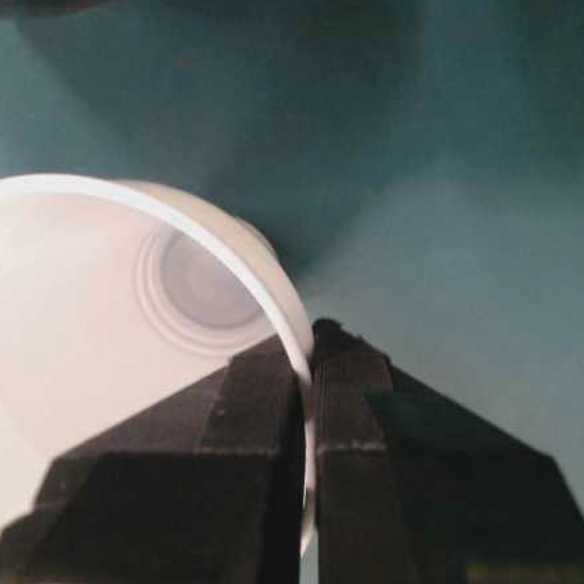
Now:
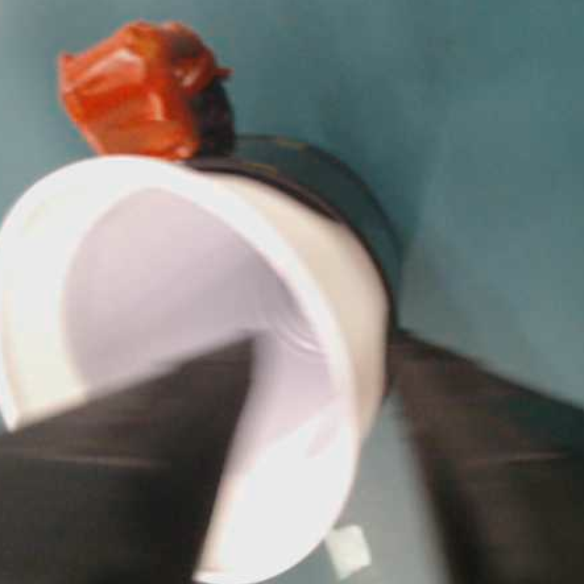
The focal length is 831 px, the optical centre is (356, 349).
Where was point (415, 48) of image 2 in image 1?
out of view
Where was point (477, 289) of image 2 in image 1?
out of view
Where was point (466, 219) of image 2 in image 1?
out of view
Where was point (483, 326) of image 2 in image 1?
out of view
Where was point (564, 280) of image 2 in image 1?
out of view
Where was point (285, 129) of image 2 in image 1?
out of view
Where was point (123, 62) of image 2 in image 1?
out of view
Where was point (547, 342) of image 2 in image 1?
out of view
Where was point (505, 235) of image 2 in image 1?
out of view
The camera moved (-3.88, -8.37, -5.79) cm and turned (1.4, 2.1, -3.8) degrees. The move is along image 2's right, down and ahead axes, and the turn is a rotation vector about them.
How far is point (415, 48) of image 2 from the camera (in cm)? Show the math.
In image 1: out of view, so can't triangulate
Estimated depth: about 21.1 cm
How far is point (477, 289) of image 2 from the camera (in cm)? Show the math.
In image 1: out of view, so can't triangulate
Estimated depth: about 23.1 cm
